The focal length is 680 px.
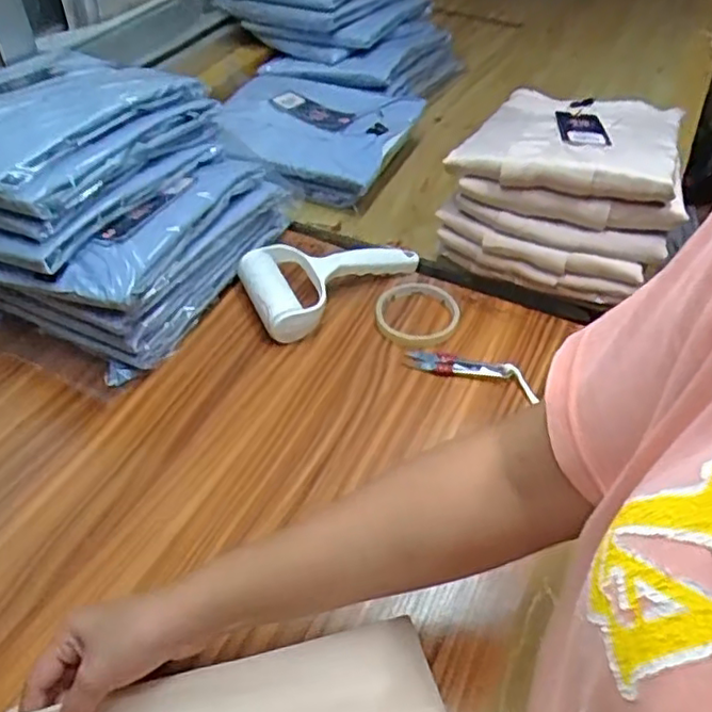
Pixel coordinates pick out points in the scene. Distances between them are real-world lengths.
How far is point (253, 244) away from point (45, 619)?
1.366 ft

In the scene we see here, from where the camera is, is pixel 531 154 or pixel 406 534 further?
pixel 531 154

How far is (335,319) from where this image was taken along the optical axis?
0.713m

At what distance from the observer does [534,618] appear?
490 millimetres

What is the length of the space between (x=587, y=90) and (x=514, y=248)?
0.562m

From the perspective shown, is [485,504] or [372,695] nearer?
[485,504]

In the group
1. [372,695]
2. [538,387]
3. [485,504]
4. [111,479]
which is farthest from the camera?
[538,387]

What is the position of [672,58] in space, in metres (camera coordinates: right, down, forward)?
(0.558, -0.526, 1.194)

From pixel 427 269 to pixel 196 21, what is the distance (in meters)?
0.525

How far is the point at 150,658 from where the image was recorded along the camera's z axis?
399 millimetres

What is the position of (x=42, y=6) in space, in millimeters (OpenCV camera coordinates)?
(-368, -409, 791)

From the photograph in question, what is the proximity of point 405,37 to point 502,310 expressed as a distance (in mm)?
566

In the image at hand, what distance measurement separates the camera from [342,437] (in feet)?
1.986

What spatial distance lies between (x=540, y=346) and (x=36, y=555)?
48.9 cm

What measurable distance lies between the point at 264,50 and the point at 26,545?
79.9cm

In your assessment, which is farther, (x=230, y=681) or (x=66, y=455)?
(x=66, y=455)

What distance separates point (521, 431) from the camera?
0.367m

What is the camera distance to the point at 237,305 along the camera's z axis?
2.388 ft

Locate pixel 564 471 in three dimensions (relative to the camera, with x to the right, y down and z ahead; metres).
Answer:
(0.103, 0.057, 0.333)

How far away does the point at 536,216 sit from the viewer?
668 mm

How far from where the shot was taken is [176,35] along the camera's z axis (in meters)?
0.937

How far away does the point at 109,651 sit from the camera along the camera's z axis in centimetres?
39.3

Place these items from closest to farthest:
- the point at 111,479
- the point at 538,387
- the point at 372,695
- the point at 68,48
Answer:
the point at 372,695, the point at 111,479, the point at 538,387, the point at 68,48
